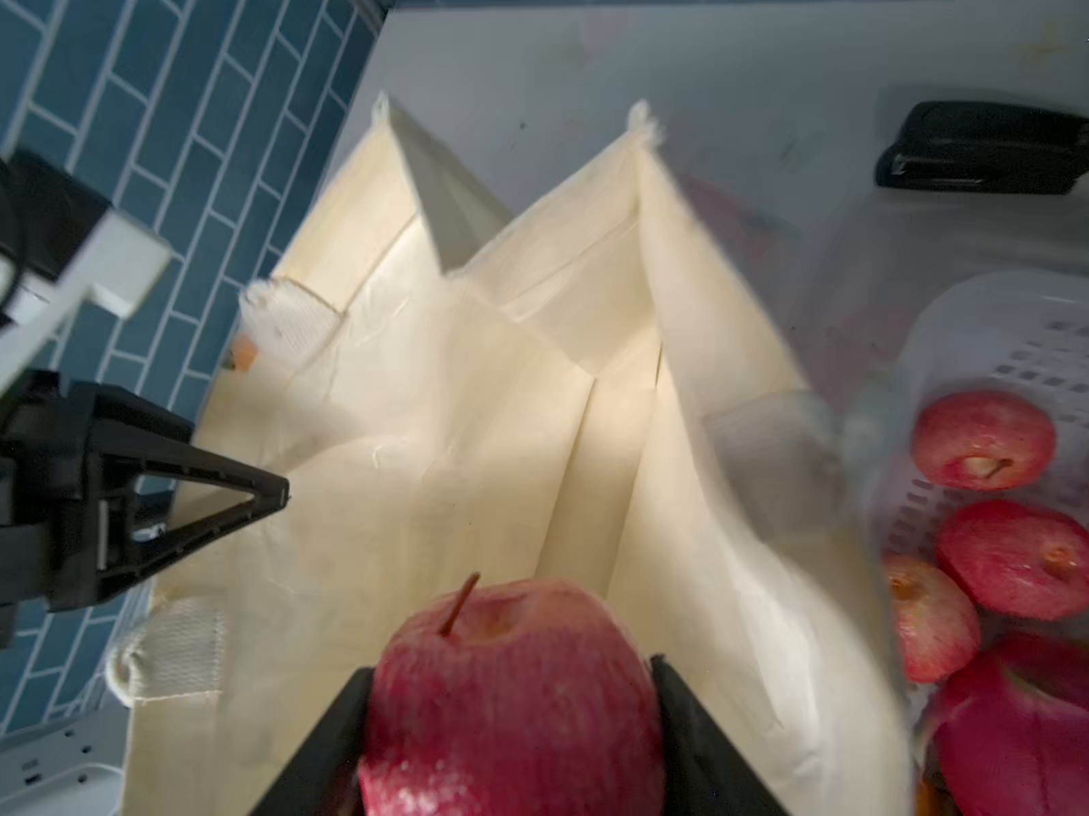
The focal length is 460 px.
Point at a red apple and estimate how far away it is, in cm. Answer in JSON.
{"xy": [512, 698], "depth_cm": 7.3}
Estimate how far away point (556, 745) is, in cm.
7.0
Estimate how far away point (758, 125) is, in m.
0.384
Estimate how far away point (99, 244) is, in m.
0.157
